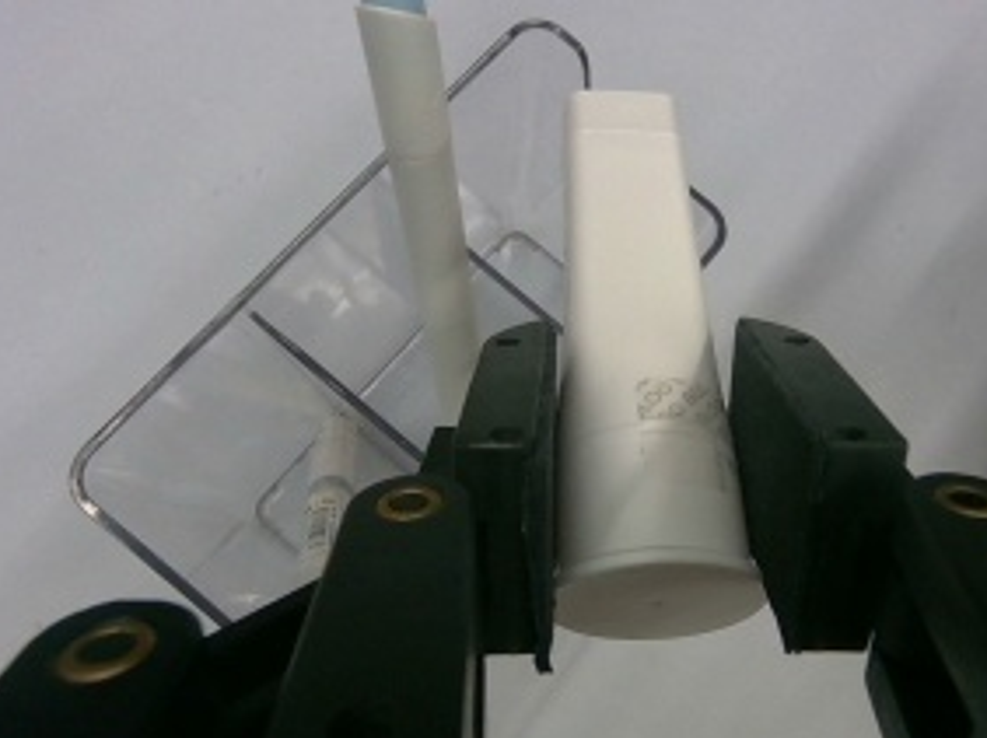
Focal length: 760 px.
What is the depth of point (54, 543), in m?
0.221
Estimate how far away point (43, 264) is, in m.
0.234
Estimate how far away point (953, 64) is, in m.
0.291
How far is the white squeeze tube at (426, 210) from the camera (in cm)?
15.2
